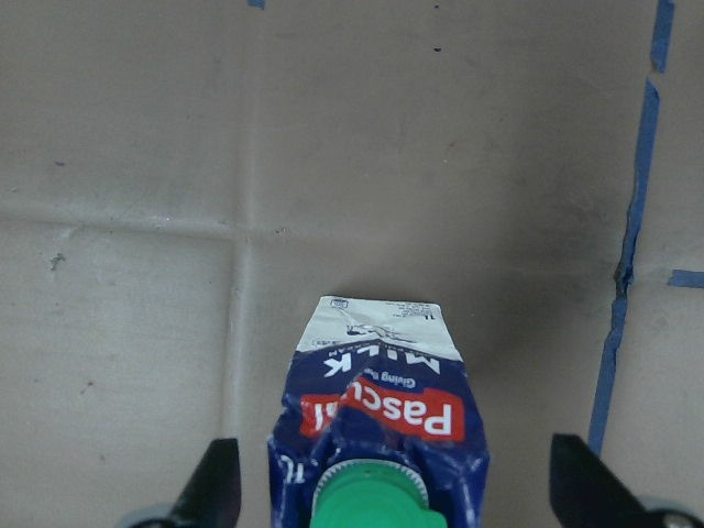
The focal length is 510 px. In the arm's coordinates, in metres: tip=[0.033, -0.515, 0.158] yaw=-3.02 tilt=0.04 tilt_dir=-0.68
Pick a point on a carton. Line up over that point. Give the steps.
Carton: pixel (380, 440)
Spot straight below the gripper: (392, 449)
Error right in the image ≈ -0.004 m
Error up in the image ≈ 0.010 m
Image right, in the arm's axes = (cos(yaw), sin(yaw)) = (cos(-3.02), sin(-3.02)) = (-0.993, -0.121)
Image up, in the arm's axes = (-sin(yaw), cos(yaw)) = (0.121, -0.993)
Move = error right × image right + error up × image up = -0.004 × (-0.993, -0.121) + 0.010 × (0.121, -0.993) = (0.005, -0.009) m
Goal = tip + move = (0.033, -0.515) + (0.005, -0.009) = (0.038, -0.524) m
Distance to move = √(0.005² + (-0.009)²) = 0.010 m
Already lined up (within 0.02 m)? 0.010 < 0.02, so yes
